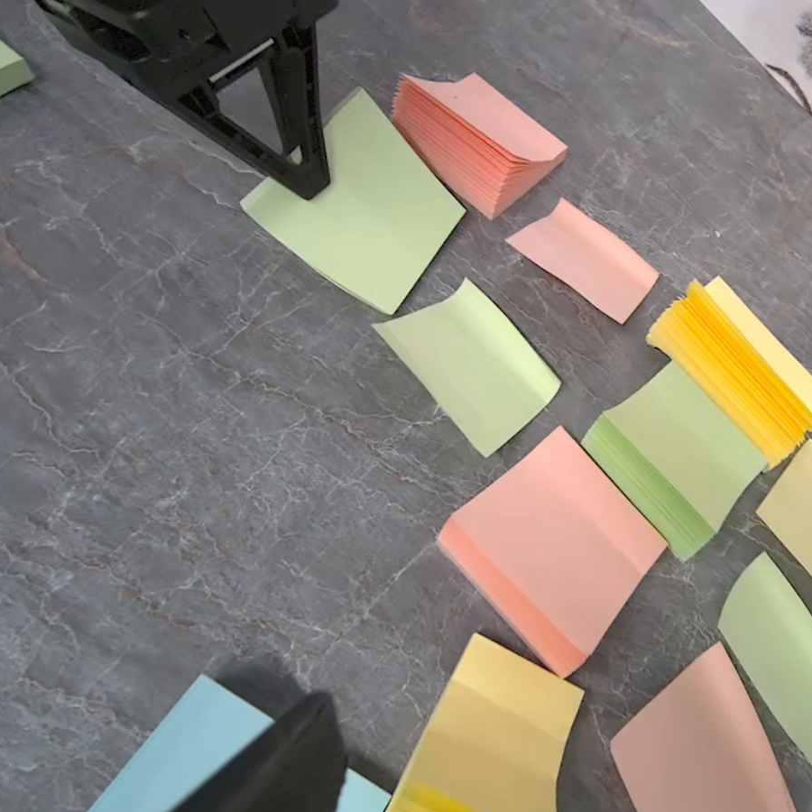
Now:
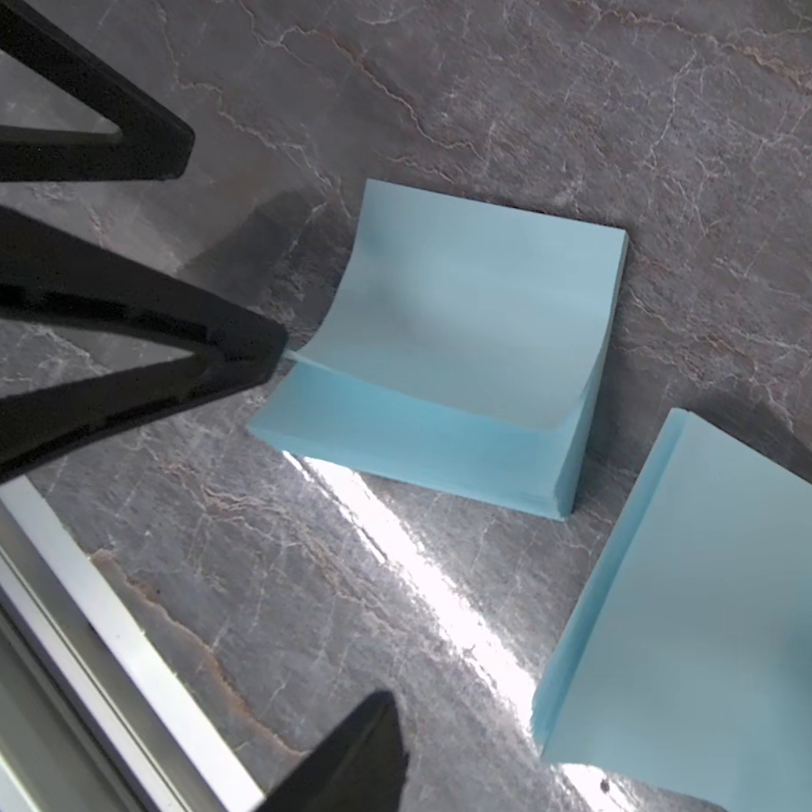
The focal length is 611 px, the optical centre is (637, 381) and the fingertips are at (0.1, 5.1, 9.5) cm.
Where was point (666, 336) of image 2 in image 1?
[223, 617]
